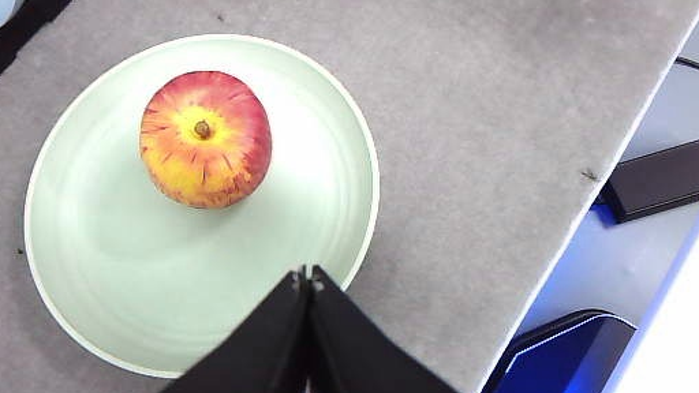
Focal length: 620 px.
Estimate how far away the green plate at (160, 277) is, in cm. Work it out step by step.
True span ≈ 19.6 cm
Edge pixels: (34, 279), (357, 108)
Span in pixels = √((357 − 34)² + (279 − 108)²) = 365 px
Depth = focal length × true span / span in pixels = 620 × 19.6 / 365 = 33.3 cm
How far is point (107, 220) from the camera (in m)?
0.361
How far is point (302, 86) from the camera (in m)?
0.366
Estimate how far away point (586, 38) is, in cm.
37.1
